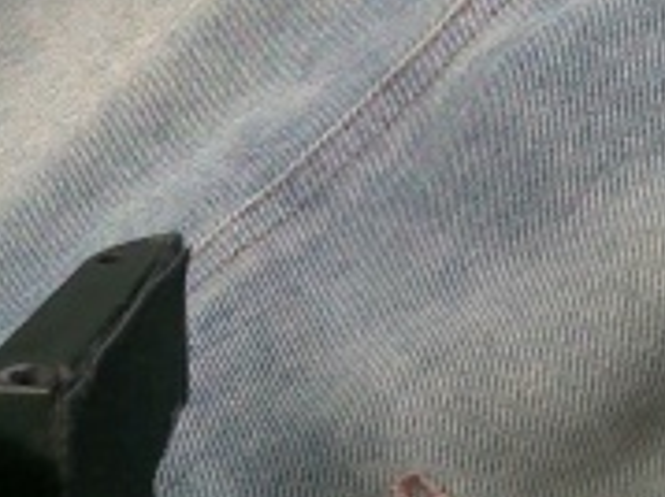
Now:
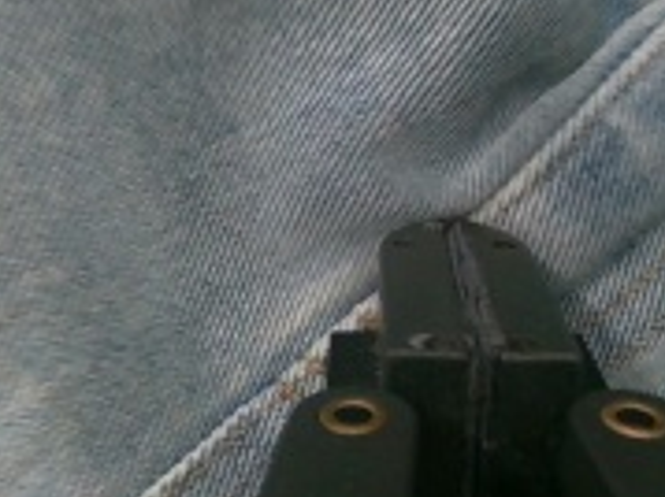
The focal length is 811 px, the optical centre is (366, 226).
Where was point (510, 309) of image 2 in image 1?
on the gripper
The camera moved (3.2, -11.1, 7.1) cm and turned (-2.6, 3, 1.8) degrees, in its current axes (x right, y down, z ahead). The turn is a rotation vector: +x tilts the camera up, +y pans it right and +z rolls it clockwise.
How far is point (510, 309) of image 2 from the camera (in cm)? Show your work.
In image 1: it moves with the camera, so can't triangulate
Depth by eye ≈ 9.0 cm
